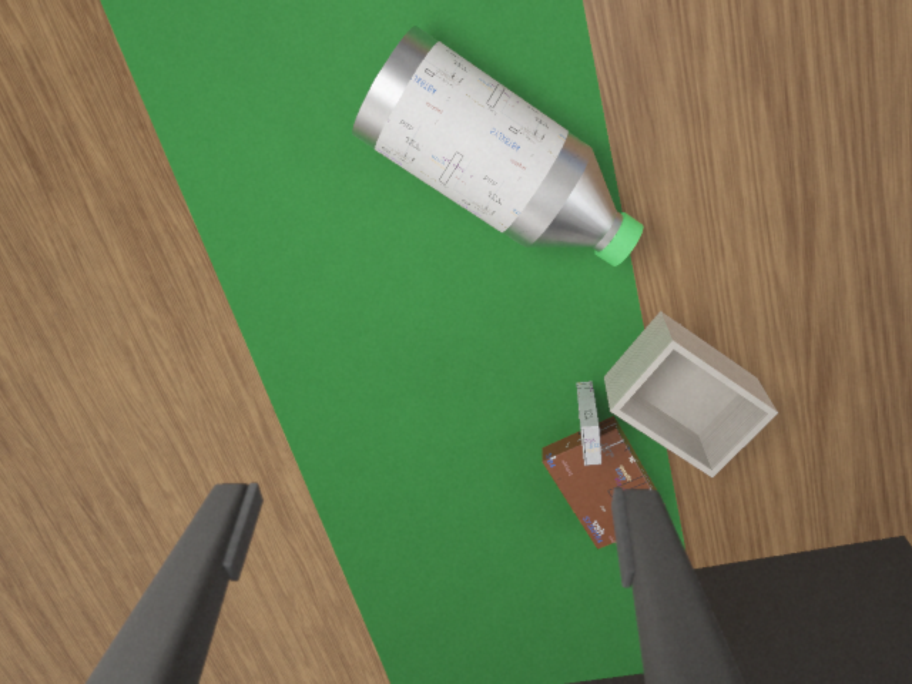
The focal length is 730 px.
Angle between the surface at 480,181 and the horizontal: 17°
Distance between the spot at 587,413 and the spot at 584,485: 79 mm
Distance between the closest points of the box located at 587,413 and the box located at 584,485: 6 mm
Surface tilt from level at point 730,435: 90°
